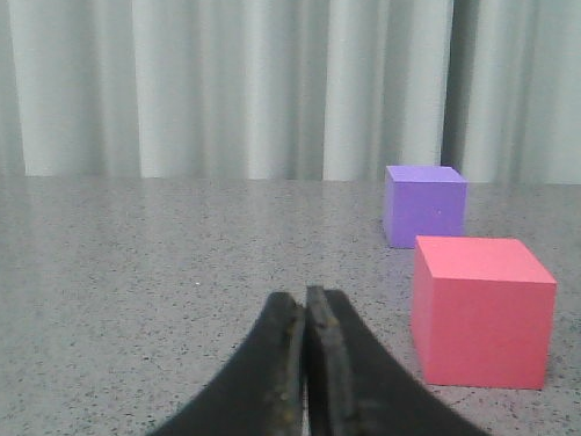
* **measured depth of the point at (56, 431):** 27 cm
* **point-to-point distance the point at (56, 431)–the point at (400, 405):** 24 cm
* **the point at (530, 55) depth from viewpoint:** 69 cm
